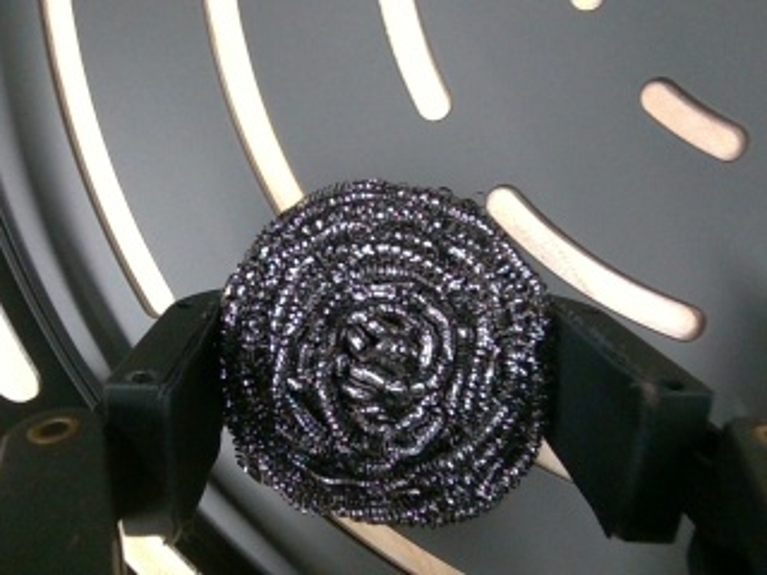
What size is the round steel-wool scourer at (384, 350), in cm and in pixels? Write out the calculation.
Physical span ≈ 4.9 cm
Edges: (376, 523), (393, 186)
Apparent span = √((393 - 376)² + (523 - 186)²) = 337 px
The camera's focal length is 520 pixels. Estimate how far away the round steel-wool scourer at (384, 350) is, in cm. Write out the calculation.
Distance = focal length · physical span / apparent span = 520 · 4.9 / 337 = 7.6 cm
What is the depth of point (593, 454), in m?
0.072
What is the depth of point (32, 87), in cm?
12.8
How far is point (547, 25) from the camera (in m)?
0.118
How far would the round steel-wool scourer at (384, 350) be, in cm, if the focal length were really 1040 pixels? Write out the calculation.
Distance = focal length · physical span / apparent span = 1040 · 4.9 / 337 = 15.1 cm
